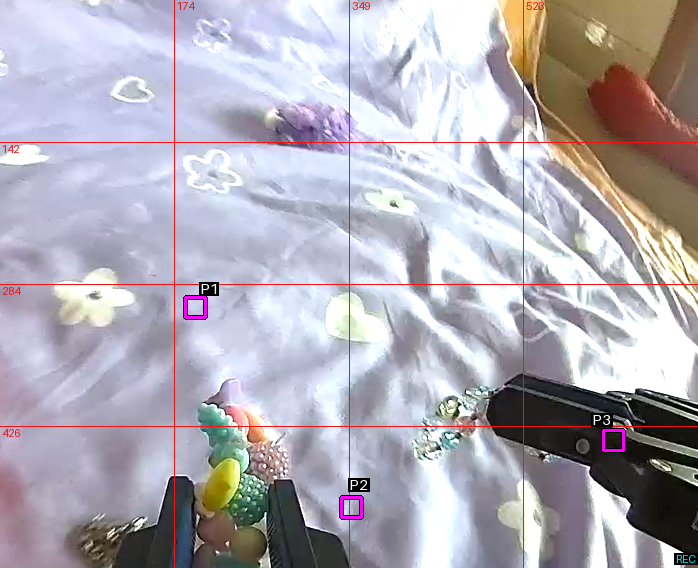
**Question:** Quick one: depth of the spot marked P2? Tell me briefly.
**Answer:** Approximately 188 millimetres.

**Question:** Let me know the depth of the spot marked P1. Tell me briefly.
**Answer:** Somewhere near 242 millimetres.

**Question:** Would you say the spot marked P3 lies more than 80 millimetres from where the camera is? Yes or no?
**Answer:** yes

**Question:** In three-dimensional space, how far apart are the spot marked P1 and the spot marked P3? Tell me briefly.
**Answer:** About 204 millimetres.

